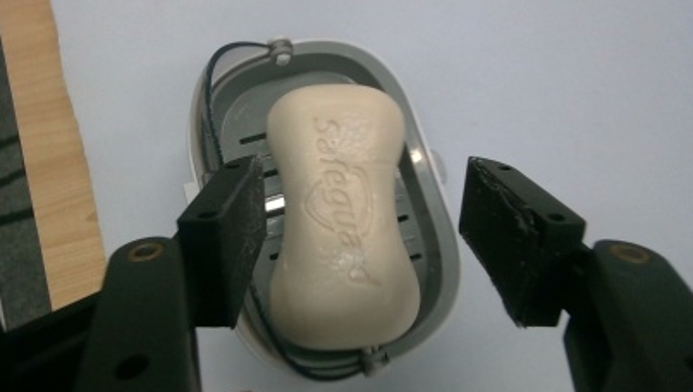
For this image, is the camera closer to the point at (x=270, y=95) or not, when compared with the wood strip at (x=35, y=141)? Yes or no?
yes
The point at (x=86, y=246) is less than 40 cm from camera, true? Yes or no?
yes
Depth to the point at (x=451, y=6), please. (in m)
It's 0.201 m away.
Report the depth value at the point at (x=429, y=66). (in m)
About 0.194 m from the camera.
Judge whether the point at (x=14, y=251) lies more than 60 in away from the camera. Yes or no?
no
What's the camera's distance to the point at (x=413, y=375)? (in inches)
6.8 in from the camera.
